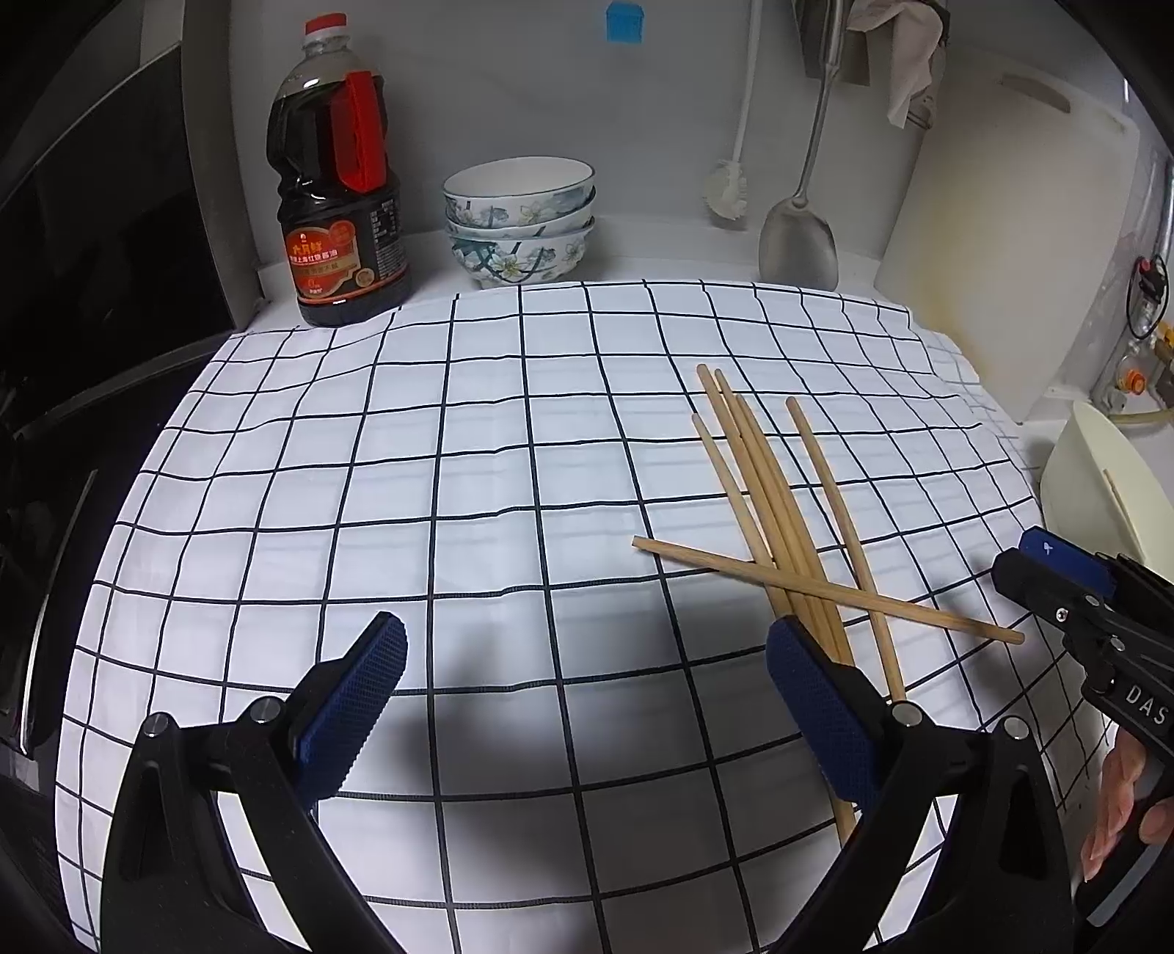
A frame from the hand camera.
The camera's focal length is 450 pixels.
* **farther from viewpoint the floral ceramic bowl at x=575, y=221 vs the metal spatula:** the metal spatula
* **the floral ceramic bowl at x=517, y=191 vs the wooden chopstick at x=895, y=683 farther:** the floral ceramic bowl
